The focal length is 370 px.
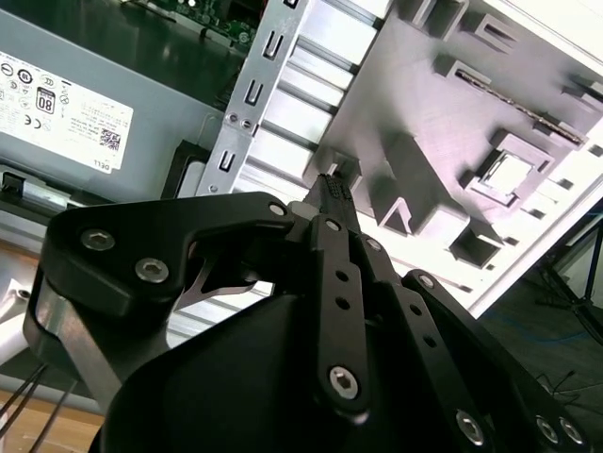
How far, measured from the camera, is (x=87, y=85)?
184mm

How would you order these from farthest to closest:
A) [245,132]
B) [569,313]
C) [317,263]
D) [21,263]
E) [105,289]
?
[569,313] > [21,263] > [245,132] > [317,263] > [105,289]

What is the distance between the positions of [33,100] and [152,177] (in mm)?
68

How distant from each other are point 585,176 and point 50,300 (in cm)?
46.0

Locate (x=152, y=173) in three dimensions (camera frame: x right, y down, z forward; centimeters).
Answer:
(-8.3, -2.9, 20.8)

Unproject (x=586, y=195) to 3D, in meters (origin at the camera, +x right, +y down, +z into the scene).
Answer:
(0.300, -0.030, 0.387)

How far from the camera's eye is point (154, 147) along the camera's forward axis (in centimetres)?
20.0

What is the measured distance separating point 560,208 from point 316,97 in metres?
0.288

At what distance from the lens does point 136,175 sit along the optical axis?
0.685 ft

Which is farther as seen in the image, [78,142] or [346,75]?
[346,75]

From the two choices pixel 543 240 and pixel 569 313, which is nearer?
pixel 543 240

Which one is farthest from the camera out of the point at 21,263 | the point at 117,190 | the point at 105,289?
the point at 21,263

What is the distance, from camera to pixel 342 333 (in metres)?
0.075

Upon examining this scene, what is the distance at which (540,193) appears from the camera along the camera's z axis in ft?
1.271

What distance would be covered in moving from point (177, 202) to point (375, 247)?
66 millimetres

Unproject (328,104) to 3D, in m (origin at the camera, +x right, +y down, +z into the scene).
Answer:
(0.025, -0.110, 0.343)

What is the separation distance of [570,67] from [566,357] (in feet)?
6.557

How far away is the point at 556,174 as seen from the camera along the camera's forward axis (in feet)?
1.231

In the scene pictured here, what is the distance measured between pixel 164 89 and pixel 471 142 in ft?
0.935

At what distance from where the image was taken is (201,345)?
0.221 feet

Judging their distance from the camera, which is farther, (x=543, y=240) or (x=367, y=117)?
(x=543, y=240)

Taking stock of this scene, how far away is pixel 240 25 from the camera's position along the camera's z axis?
0.960 ft

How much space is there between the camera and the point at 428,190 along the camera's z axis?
255 millimetres
